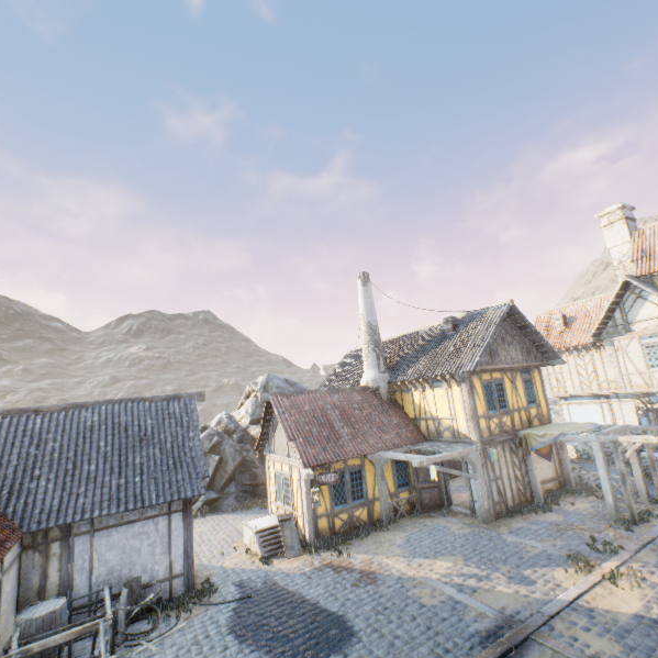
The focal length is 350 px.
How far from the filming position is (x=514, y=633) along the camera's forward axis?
7.59 meters

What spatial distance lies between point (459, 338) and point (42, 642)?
16386 millimetres

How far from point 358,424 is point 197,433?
23.8 ft

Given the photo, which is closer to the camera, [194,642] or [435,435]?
[194,642]

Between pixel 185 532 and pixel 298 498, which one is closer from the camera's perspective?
pixel 185 532

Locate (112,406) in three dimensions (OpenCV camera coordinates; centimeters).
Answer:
(-729, 265, 1189)

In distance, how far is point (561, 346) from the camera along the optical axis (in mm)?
22434

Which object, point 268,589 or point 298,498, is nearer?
point 268,589

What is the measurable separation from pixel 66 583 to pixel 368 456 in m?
10.4

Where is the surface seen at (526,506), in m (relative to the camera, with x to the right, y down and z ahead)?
(8.10, 7.31, 14.43)

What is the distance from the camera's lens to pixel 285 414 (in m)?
15.1

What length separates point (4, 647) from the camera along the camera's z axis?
289 inches

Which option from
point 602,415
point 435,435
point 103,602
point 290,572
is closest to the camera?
point 103,602

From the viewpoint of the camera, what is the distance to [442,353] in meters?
16.7

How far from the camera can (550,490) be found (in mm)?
16125

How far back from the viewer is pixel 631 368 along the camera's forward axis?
60.9 ft

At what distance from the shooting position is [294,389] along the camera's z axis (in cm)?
2461

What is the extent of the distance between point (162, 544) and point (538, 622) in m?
10.1

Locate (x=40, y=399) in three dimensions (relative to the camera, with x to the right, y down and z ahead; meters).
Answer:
(-48.13, 11.83, 58.80)

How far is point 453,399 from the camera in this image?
15.4 meters

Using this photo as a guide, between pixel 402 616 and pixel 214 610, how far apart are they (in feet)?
16.9

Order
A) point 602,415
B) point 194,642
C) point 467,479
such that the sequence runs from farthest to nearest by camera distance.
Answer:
point 602,415
point 467,479
point 194,642

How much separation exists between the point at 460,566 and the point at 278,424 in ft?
28.2
